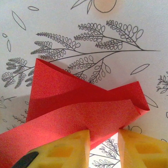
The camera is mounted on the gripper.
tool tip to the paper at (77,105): 0.029 m
